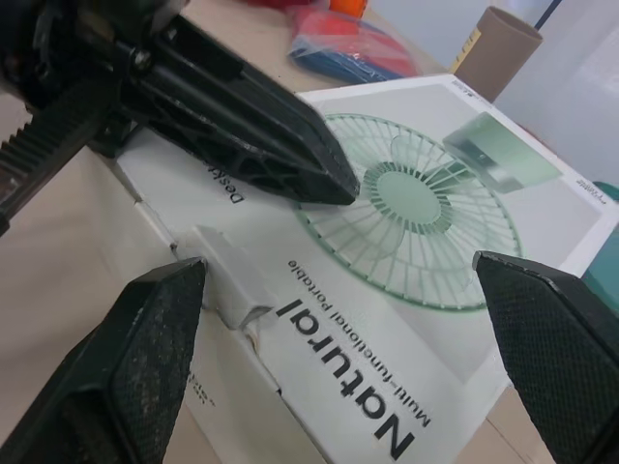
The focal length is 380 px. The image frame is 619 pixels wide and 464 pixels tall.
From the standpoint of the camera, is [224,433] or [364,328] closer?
[364,328]

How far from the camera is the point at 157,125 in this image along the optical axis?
111mm

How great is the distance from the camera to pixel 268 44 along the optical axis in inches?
15.72

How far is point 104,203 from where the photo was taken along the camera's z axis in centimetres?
14.0

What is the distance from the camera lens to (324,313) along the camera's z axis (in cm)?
10.8

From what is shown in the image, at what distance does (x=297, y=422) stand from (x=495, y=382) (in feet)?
0.210

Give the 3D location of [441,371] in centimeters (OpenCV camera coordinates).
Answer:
(3.9, 4.0, 10.9)

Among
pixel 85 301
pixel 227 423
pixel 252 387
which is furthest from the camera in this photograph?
pixel 85 301

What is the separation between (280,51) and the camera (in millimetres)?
397

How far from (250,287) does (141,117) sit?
0.059 meters

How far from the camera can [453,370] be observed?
110 millimetres

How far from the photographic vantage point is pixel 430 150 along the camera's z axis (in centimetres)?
18.5

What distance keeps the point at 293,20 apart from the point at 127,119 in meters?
0.366

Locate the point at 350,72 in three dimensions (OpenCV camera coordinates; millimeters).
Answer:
(43, -164, 380)

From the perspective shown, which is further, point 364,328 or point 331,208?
point 331,208

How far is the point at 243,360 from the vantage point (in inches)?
3.85

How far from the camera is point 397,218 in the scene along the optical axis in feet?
0.471

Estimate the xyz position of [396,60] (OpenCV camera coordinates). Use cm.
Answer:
(9.8, -19.3, 41.6)

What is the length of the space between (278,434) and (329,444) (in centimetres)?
1.8

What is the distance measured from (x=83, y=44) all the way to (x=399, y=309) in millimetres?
115

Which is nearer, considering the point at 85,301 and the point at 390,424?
the point at 390,424

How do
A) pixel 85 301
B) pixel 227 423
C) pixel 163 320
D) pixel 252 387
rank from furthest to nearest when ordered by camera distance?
pixel 85 301, pixel 227 423, pixel 252 387, pixel 163 320

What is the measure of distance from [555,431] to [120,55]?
12.7 centimetres
